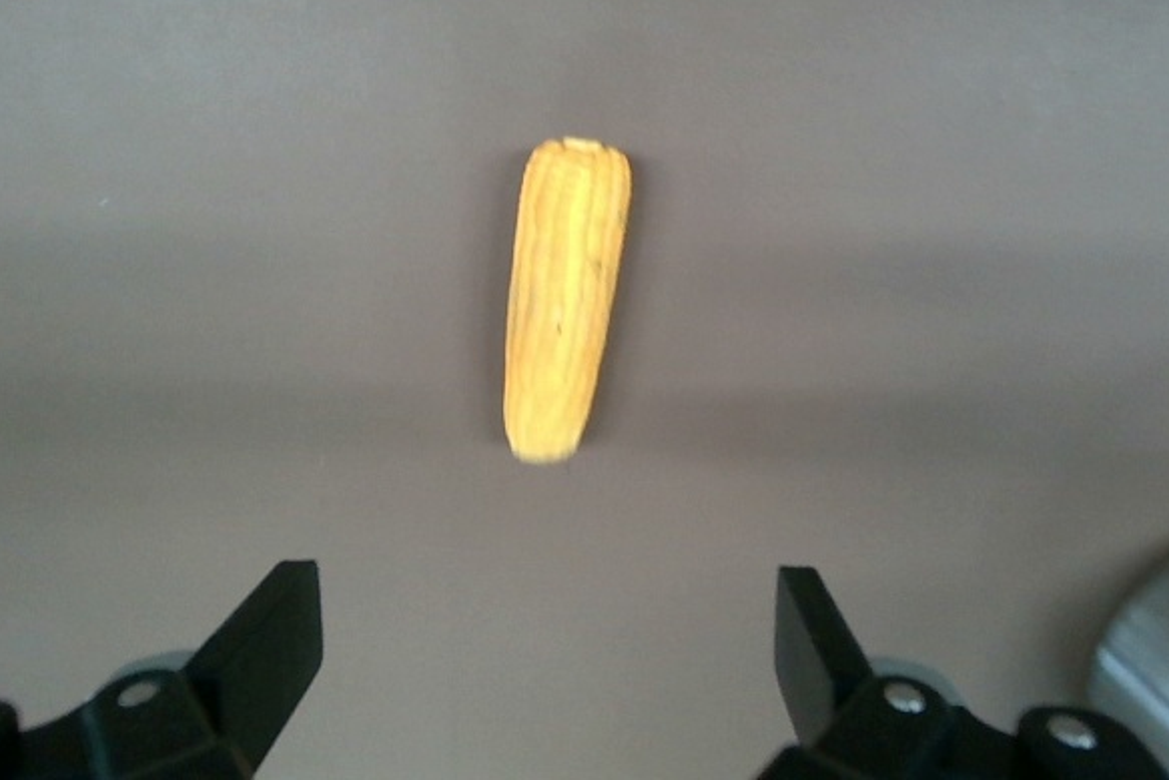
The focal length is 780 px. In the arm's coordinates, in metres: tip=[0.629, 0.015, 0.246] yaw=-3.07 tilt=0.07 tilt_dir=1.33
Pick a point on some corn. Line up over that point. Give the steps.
Corn: at (566, 303)
Going straight down, the gripper lands at: (589, 348)
Gap right in the picture ≈ -0.009 m
Gap up in the picture ≈ 0.023 m
Picture right, in the arm's axes = (cos(yaw), sin(yaw)) = (cos(-3.07), sin(-3.07)) = (-0.997, -0.072)
Picture up, in the arm's axes = (-sin(yaw), cos(yaw)) = (0.072, -0.997)
Move = gap right × picture right + gap up × picture up = -0.009 × (-0.997, -0.072) + 0.023 × (0.072, -0.997) = (0.011, -0.022) m
Goal = tip + move = (0.629, 0.015) + (0.011, -0.022) = (0.640, -0.007) m
Length of the move = √(0.011² + (-0.022)²) = 0.025 m
Lined up to begin with (within 0.02 m)? 0.025 ≥ 0.02, so no
